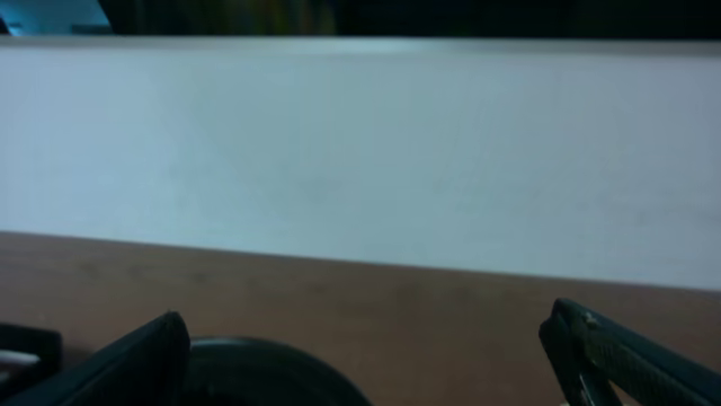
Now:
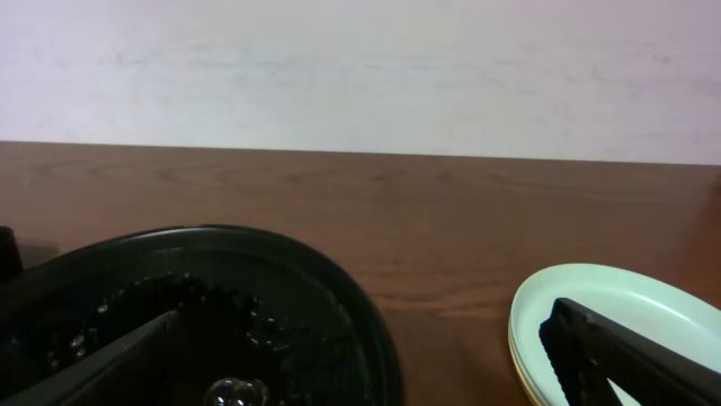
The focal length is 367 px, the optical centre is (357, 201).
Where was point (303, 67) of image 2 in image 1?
[334, 185]
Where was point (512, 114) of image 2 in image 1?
[528, 234]
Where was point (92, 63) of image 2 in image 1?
[152, 175]
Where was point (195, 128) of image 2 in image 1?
[231, 233]
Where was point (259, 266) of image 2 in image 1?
[282, 384]
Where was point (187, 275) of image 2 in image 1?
[213, 390]
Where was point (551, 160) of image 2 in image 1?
[570, 280]
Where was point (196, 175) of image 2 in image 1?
[228, 280]
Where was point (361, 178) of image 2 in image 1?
[382, 291]
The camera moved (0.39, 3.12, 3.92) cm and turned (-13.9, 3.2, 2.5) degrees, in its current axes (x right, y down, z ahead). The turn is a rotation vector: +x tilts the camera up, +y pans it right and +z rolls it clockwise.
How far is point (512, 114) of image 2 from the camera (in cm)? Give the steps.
Same point in image 1: (528, 234)
Lens distortion: small
Without the rotation = (528, 234) rotated by (13.9, -3.2, -2.5) degrees = (504, 138)
Shift in y = 138 − 114 = 24 px
Pixels from centre = 138 − 201 = -63 px
Depth = (focal length × move down − pixels from centre × move ahead) ÷ shift = (367 × 3.12 − (-63) × 3.92) ÷ 24 = (1145.04 − (-246.96)) ÷ 24 = 1392 ÷ 24 = 58.0 cm
